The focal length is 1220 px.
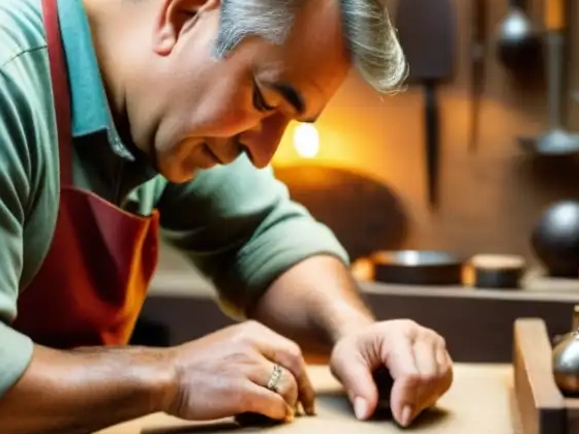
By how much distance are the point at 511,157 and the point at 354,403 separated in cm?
178

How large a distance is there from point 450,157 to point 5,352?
2078 mm

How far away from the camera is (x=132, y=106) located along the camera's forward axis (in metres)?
1.47

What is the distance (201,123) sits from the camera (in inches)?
55.6

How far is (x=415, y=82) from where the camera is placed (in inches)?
122

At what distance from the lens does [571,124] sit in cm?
306

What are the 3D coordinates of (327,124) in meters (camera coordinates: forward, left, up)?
(3.17, -0.10, 0.24)

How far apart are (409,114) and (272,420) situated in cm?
186

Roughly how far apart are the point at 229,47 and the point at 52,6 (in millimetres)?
248

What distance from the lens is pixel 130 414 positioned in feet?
4.24

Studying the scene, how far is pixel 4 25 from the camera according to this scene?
1348mm

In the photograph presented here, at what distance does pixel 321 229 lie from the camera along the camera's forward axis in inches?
73.7

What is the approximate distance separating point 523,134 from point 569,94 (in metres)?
0.15

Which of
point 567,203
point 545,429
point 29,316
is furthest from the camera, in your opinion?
point 567,203

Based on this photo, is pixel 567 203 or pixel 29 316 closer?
pixel 29 316

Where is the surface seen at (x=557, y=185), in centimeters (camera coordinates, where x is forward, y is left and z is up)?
(308, -67, 8)

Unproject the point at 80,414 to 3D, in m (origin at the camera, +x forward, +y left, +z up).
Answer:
(1.25, 0.22, -0.20)

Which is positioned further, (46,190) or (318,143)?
(318,143)

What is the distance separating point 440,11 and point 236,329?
185 centimetres

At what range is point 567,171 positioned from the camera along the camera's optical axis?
3.07 meters

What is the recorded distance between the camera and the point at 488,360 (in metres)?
2.61

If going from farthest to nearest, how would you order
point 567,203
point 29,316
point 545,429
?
point 567,203
point 29,316
point 545,429

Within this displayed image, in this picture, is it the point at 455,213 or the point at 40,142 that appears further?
the point at 455,213
